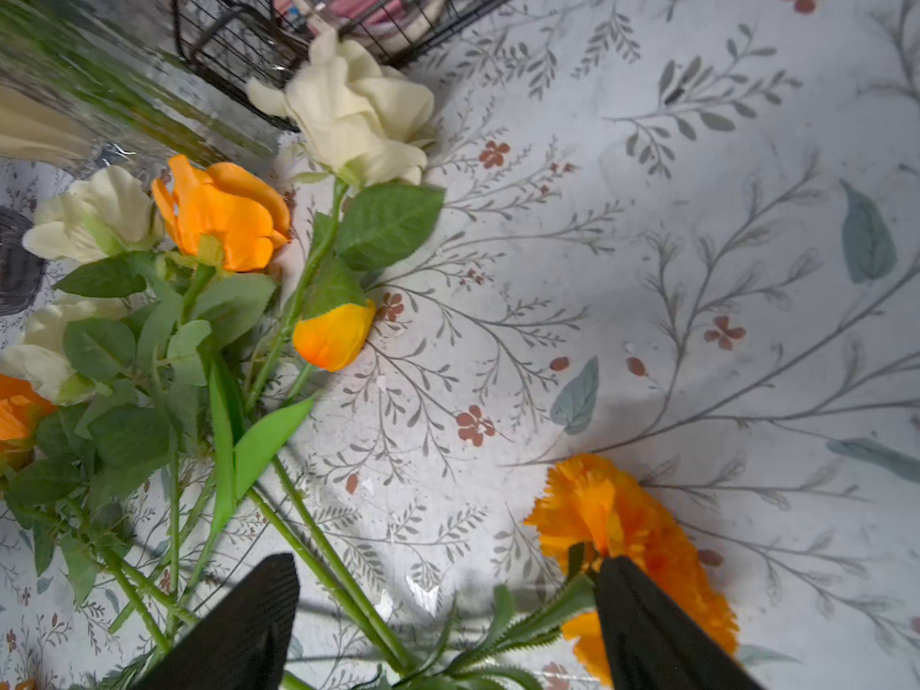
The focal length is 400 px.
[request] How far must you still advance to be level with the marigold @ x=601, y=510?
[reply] The marigold @ x=601, y=510: 33 millimeters.
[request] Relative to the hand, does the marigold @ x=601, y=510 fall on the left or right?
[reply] Right, judging by the image.
